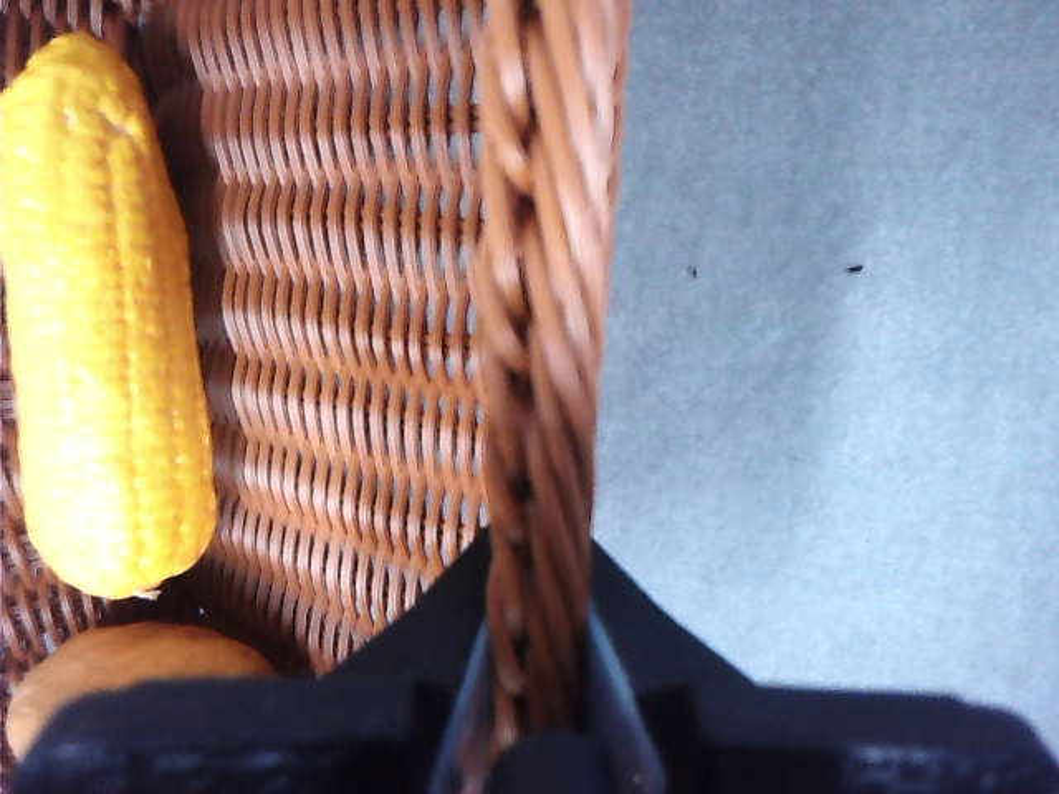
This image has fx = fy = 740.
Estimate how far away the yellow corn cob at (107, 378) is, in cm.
17.9
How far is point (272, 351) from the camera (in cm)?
19.2
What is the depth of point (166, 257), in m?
0.187
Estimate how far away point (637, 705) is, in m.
0.065
